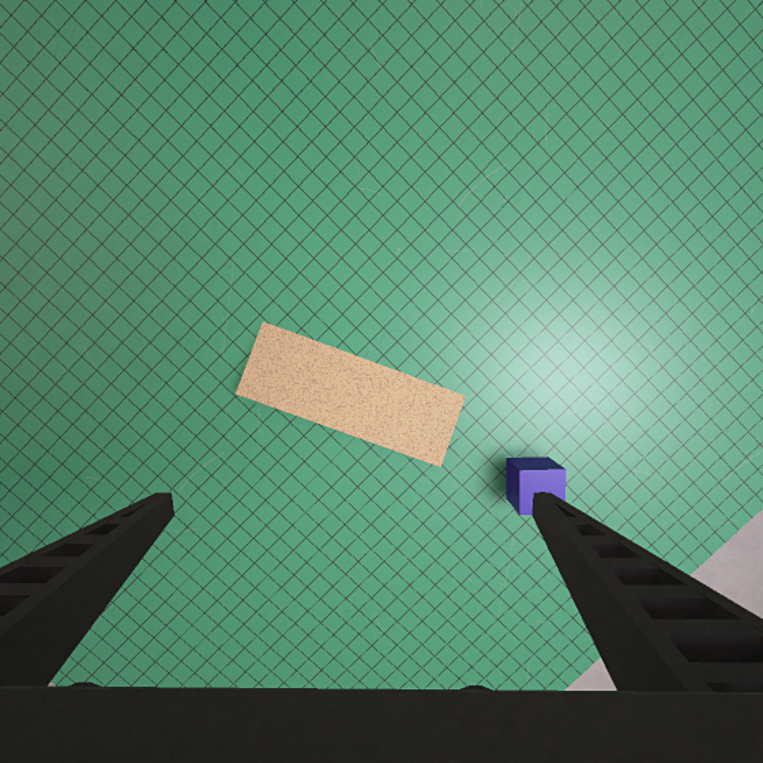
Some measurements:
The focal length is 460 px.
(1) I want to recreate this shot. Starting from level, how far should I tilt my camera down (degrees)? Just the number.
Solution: 84
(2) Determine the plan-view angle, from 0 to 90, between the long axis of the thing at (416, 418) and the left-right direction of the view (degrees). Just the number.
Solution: 20
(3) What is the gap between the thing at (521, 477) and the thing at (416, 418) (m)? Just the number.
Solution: 0.042
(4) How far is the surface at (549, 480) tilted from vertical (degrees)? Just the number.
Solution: 90
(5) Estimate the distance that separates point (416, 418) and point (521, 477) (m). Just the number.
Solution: 0.075
